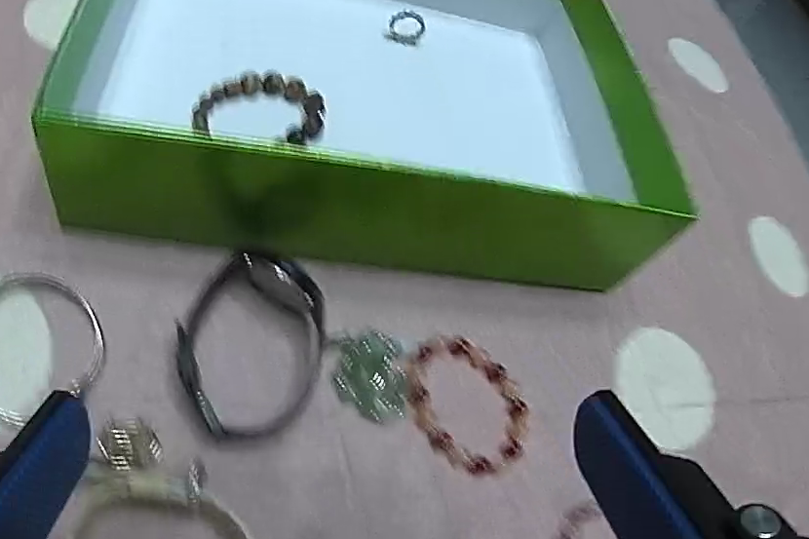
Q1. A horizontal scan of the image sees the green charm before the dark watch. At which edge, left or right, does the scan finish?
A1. left

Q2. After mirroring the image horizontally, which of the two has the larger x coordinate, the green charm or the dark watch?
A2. the dark watch

